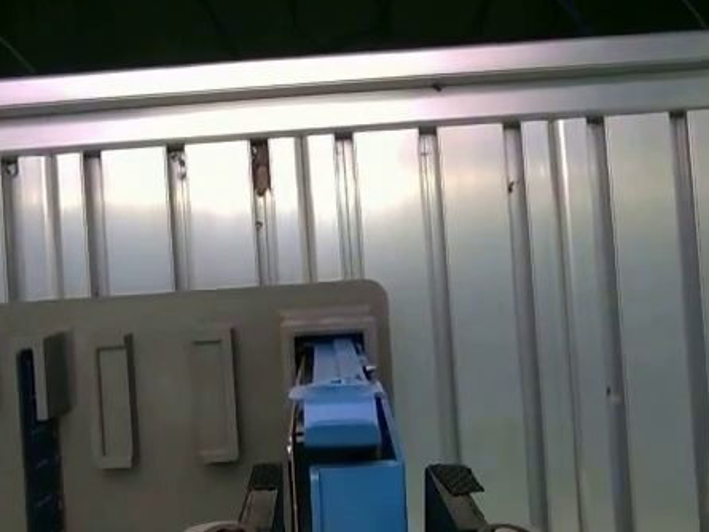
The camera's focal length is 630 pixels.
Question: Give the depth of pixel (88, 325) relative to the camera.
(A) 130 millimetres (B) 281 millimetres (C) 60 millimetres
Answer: (B)

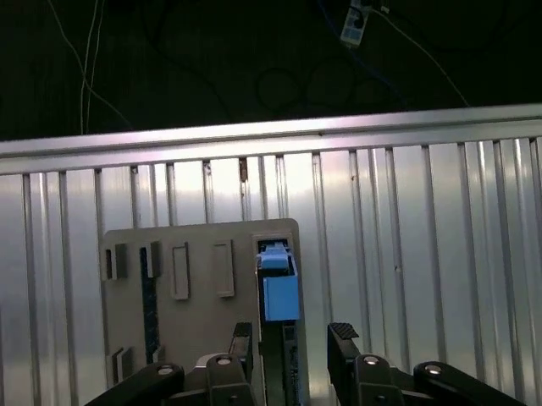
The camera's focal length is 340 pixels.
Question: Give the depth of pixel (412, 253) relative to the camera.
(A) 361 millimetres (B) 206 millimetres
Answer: (A)

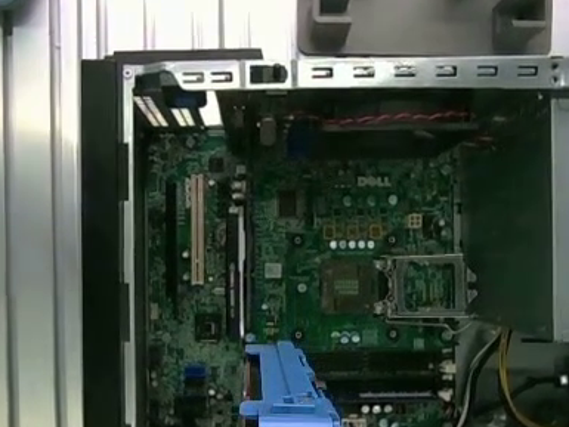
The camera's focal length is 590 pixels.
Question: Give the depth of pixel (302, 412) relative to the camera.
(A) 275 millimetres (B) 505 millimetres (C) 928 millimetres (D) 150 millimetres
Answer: (D)

